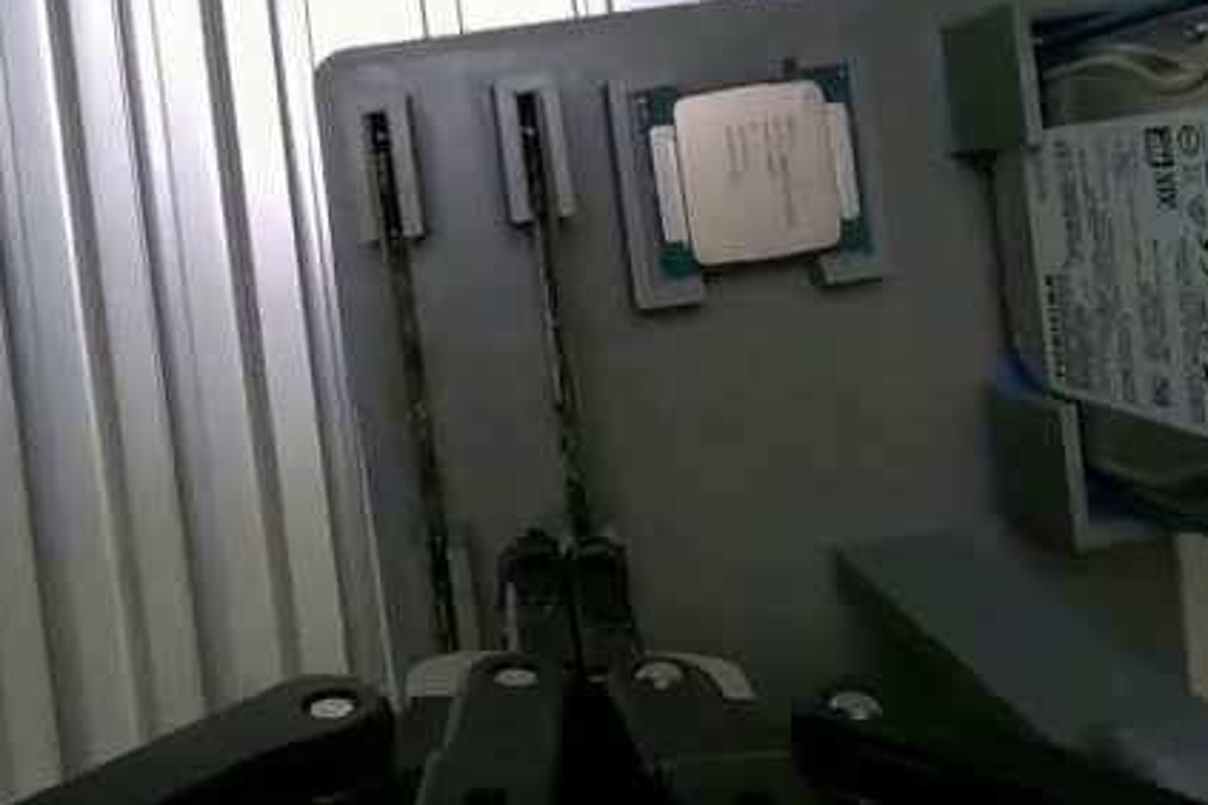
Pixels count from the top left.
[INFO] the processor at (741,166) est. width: 5.1 centimetres.
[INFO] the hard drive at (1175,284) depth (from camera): 21.3 centimetres.
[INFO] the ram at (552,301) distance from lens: 27.1 centimetres.
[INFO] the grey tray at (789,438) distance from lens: 28.9 centimetres.
